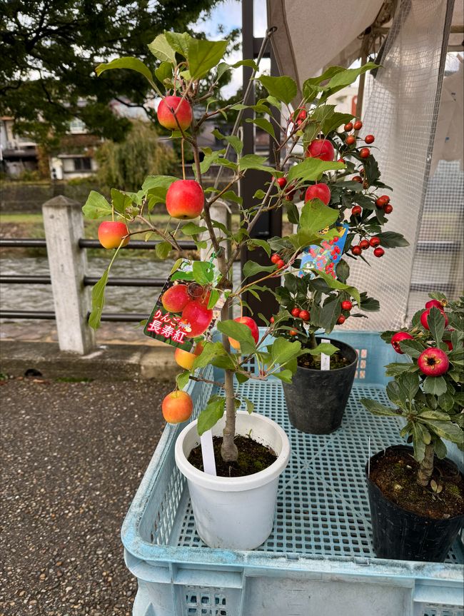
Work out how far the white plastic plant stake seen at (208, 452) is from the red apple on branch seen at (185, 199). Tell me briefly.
Looks like 39.7 cm.
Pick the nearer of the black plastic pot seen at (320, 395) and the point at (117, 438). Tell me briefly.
Should be the black plastic pot seen at (320, 395).
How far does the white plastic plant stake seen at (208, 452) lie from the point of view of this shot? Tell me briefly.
I'd estimate 82.6 cm.
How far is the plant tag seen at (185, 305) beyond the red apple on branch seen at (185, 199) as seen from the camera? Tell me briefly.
My estimate is 12.5 cm.
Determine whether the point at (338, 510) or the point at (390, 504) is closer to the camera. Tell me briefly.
Closer: the point at (390, 504)
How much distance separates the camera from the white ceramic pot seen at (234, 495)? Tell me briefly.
Approximately 80.3 cm.
